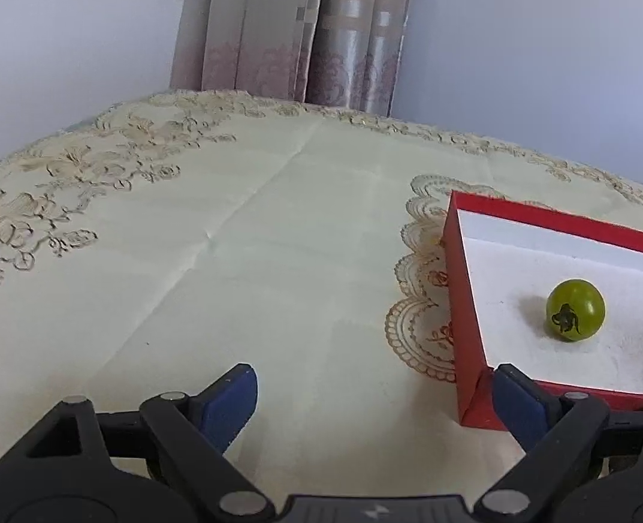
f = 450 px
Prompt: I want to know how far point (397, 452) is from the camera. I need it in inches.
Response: approx. 6.3in

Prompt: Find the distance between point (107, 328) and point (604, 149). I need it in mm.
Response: approx. 1199mm

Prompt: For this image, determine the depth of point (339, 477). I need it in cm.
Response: approx. 14.9cm

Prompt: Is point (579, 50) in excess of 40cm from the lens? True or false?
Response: true

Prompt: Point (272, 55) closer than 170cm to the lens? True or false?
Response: true

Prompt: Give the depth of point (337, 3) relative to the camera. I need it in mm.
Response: approx. 809mm

